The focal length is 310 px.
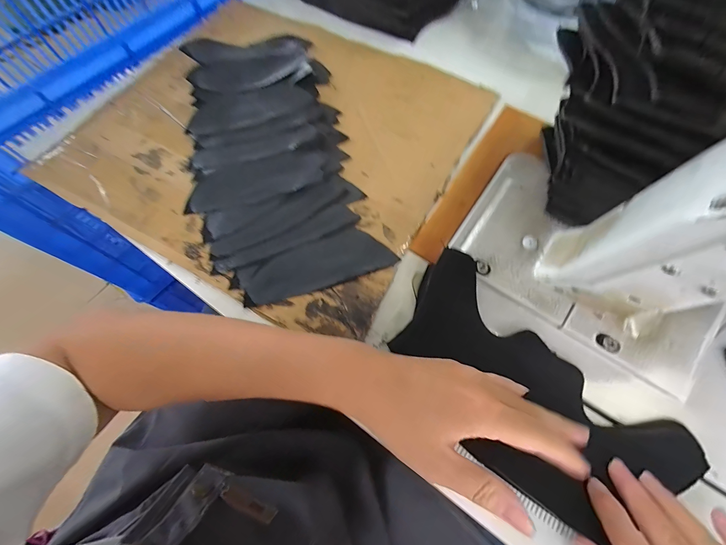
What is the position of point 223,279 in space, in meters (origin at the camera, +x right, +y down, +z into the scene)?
(-0.125, 0.007, 0.282)

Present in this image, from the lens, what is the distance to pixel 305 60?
0.368 m

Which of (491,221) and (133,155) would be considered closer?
(491,221)

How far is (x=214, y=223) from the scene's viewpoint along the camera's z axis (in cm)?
30.1

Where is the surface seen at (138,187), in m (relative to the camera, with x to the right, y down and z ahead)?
(-0.228, -0.087, 0.319)

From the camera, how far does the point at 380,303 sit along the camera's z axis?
10.87 inches

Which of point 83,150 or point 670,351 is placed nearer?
point 670,351

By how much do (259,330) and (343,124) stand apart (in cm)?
24.8

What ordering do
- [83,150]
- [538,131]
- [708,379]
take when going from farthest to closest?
1. [83,150]
2. [538,131]
3. [708,379]

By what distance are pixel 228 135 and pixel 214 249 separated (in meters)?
0.131

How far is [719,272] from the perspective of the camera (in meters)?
0.151

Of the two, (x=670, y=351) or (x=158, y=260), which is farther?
(x=158, y=260)

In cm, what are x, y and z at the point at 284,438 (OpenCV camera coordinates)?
(-10.0, 21.1, 39.9)

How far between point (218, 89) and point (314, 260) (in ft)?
0.758

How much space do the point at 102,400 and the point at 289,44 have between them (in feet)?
1.391

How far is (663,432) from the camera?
0.235 meters

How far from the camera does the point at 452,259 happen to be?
27.2 centimetres

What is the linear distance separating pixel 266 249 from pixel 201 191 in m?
0.098

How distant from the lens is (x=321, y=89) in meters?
0.368

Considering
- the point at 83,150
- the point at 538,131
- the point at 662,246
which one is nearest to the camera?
the point at 662,246

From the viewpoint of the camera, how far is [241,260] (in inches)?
11.25

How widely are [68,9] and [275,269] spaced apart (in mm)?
870

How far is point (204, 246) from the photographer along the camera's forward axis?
11.44 inches
